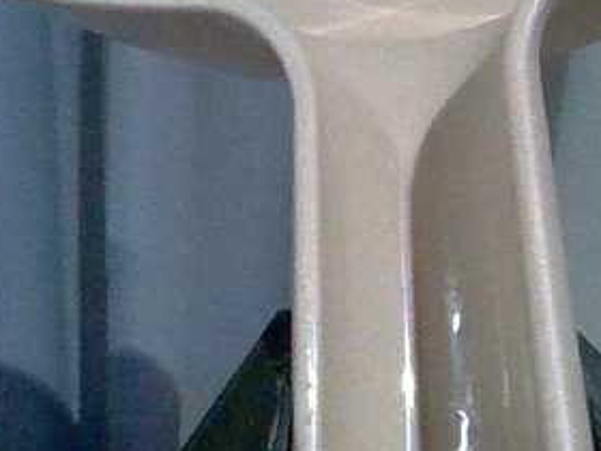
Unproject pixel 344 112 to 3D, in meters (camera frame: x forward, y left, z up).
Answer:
(0.098, -0.005, 0.013)

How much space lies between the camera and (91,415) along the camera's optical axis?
75.1 centimetres

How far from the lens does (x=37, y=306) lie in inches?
27.34

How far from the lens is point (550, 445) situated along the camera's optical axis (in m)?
0.074

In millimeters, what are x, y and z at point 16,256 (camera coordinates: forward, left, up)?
(675, 219, -23)

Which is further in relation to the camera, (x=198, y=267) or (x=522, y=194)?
(x=198, y=267)

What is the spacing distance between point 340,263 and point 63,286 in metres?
0.649

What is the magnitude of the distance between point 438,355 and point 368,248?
0.045 ft

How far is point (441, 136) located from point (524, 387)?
0.034m

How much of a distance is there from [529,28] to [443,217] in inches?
0.92

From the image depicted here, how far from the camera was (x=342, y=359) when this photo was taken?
87mm

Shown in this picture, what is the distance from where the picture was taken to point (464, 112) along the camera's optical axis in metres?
0.094

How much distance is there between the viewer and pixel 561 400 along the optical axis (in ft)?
0.244

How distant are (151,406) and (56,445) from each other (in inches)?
3.43

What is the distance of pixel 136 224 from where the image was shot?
26.41 inches

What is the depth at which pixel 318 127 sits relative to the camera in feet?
0.301

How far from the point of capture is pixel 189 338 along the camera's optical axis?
71.5cm

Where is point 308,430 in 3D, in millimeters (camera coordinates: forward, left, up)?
(80, -1, -19)

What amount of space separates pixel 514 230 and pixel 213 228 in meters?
0.618
